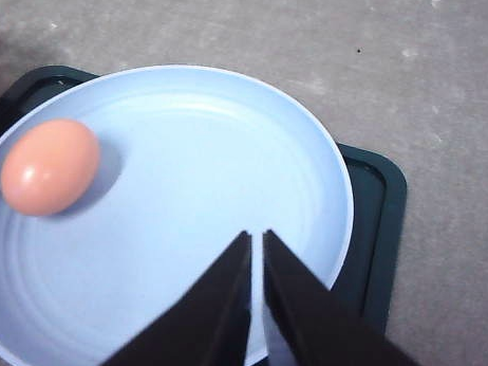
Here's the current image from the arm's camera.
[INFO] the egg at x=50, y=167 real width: 5.5 cm
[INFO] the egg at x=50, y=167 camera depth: 24.0 cm
